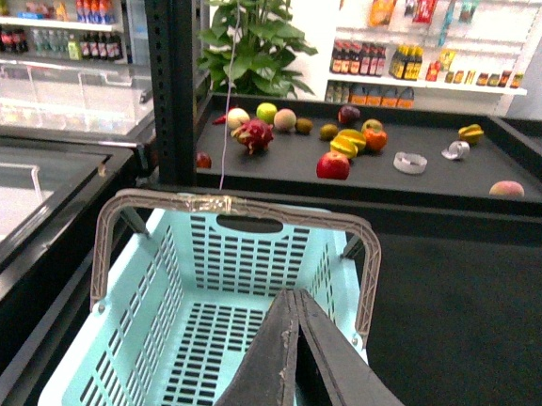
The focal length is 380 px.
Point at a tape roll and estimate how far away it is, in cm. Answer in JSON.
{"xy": [408, 163], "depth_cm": 124.2}
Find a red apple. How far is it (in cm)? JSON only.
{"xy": [333, 163], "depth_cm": 109.3}
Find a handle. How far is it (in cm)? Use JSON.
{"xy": [126, 199], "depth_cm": 38.3}
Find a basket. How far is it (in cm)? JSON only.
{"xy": [164, 338], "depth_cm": 58.2}
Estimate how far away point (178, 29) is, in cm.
73.1
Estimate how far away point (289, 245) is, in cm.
63.0
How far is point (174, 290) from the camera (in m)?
0.630
